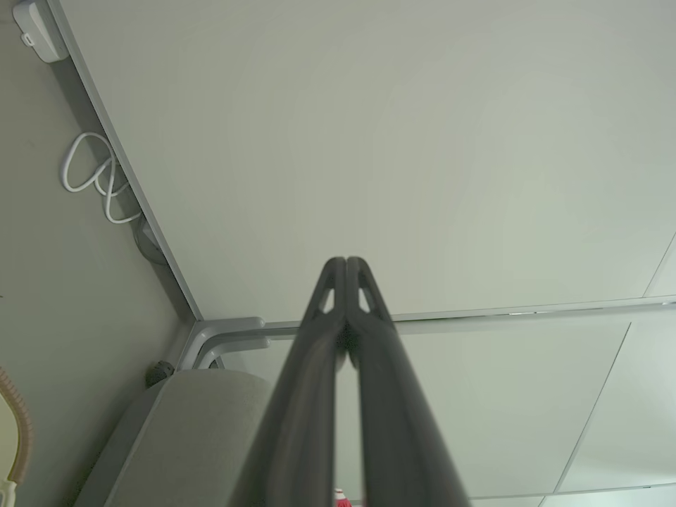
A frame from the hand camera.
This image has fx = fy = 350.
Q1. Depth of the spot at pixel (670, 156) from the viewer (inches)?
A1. roughly 23.9 inches

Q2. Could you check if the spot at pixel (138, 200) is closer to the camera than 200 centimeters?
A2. yes

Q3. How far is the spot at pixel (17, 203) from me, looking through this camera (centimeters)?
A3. roughly 52.5 centimeters

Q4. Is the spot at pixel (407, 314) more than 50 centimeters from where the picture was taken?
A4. yes

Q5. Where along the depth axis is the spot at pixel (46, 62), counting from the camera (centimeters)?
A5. roughly 58.0 centimeters

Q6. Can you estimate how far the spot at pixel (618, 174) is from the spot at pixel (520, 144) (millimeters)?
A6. roughly 222 millimeters

